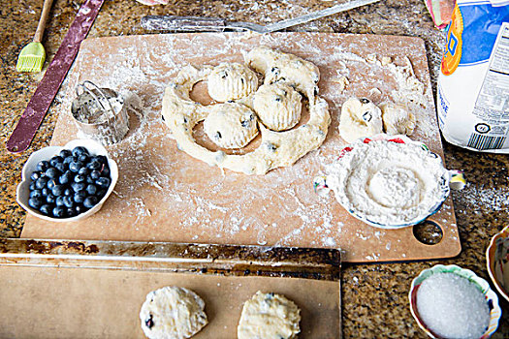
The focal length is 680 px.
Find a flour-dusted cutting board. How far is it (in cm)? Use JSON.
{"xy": [235, 196], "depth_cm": 74.3}
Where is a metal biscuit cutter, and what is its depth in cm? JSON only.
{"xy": [100, 113], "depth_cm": 79.4}
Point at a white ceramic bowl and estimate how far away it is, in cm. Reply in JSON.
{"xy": [398, 225], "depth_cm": 66.7}
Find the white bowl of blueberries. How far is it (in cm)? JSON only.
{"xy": [67, 181], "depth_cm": 71.1}
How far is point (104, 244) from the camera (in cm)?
70.4
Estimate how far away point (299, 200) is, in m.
0.73
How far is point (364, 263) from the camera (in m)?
0.69
